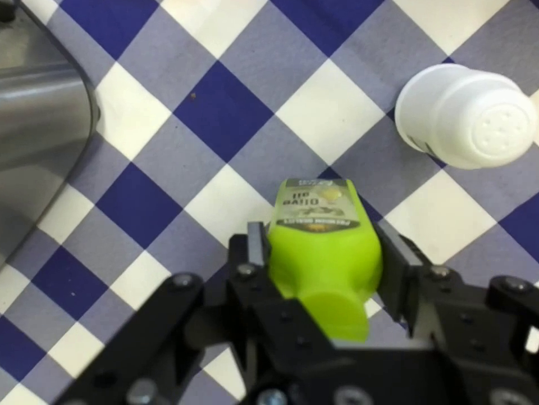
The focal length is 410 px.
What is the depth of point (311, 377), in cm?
7.7
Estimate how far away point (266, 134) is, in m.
0.239
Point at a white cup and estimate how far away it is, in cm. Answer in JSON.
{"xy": [465, 113], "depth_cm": 15.4}
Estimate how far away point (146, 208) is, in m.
0.265
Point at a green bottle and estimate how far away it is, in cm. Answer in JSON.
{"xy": [325, 259], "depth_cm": 13.7}
